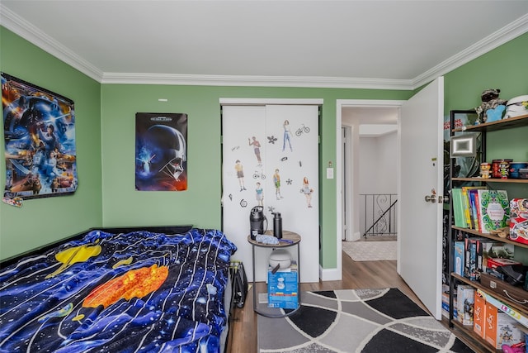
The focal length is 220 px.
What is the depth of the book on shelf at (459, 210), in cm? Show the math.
Edge pixels: (457, 188), (461, 227)
Real span ~ 33.9 cm
Span in pixels = sqrt((461 - 457)**2 + (227 - 188)**2) = 39 px
Depth = focal length * real span / span in pixels = 220 * 33.9 / 39 = 191.2 cm
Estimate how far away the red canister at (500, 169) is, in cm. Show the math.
Edge pixels: (491, 168), (510, 168)
Real span ~ 14.2 cm
Span in pixels = 510 - 491 = 19 px
Depth = focal length * real span / span in pixels = 220 * 14.2 / 19 = 164.4 cm
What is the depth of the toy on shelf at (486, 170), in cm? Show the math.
Edge pixels: (485, 162), (485, 178)
Real span ~ 12.6 cm
Span in pixels = 178 - 162 = 16 px
Depth = focal length * real span / span in pixels = 220 * 12.6 / 16 = 173.2 cm
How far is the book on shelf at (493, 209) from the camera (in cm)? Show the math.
Edge pixels: (489, 189), (489, 233)
Real span ~ 34.0 cm
Span in pixels = 233 - 189 = 44 px
Depth = focal length * real span / span in pixels = 220 * 34.0 / 44 = 170.0 cm
